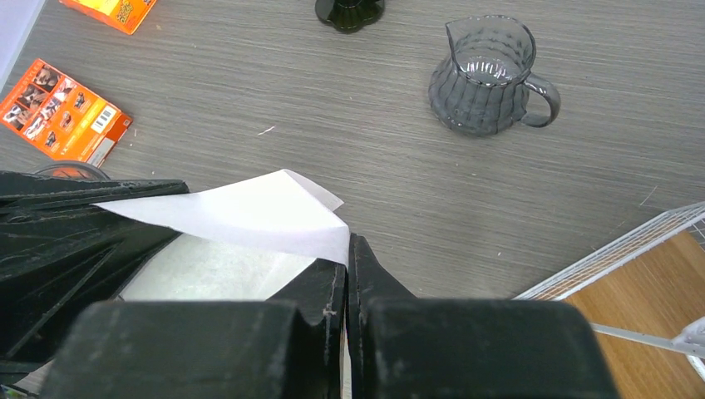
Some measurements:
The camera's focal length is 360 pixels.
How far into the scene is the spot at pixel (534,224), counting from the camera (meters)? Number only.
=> 0.385
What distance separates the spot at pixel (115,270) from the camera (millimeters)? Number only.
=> 145
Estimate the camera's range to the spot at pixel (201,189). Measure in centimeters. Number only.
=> 45.0
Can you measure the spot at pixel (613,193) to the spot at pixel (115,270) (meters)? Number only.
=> 0.443
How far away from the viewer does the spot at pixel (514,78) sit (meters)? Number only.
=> 0.330
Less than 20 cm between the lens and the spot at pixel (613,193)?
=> no
